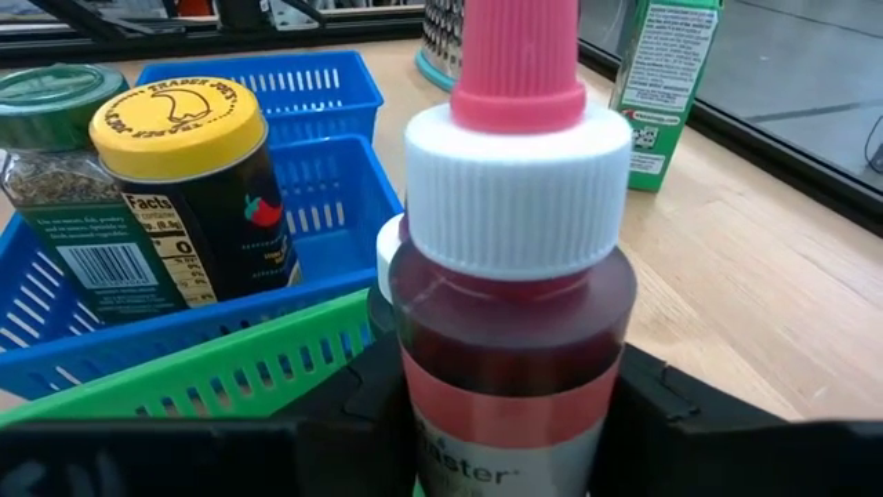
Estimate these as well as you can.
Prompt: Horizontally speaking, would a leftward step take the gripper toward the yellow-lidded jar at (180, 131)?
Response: yep

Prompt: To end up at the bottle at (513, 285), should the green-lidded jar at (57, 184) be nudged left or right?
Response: right

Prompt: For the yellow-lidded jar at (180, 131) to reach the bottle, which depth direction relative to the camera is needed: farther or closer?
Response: closer

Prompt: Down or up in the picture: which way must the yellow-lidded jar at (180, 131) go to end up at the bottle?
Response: down

